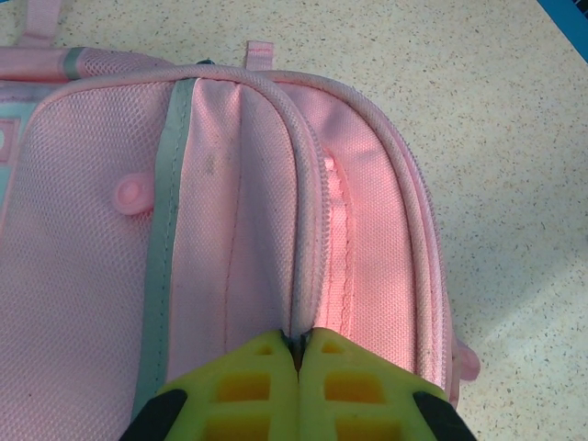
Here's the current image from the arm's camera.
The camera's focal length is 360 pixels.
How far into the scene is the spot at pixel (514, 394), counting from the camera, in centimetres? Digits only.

31.8

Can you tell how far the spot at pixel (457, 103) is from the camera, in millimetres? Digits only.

391

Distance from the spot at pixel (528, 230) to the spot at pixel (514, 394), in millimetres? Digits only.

160

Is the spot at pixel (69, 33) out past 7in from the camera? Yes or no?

yes

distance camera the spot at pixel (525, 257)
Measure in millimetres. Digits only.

356

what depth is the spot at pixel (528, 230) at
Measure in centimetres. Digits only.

36.5

